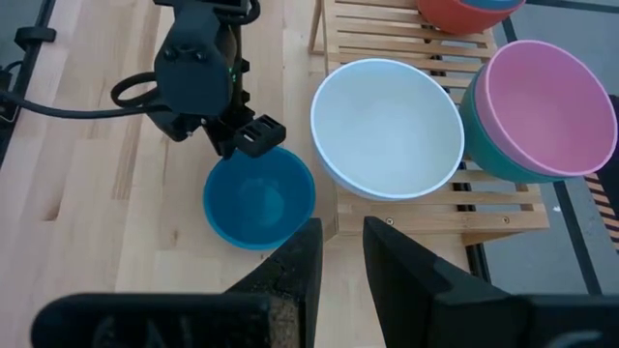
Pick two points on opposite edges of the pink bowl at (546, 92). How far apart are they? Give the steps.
Actual span ≈ 14.5 cm
Edge pixels: (493, 57), (601, 166)
Span in pixels = √((601 − 493)² + (166 − 57)²) = 153 px
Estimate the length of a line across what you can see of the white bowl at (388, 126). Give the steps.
Actual span ≈ 15.0 cm
Edge pixels: (310, 129), (463, 129)
Span in pixels = 463 − 310 = 153 px
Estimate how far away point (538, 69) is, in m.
0.346
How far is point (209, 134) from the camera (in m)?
0.396
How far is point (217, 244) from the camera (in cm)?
46.7
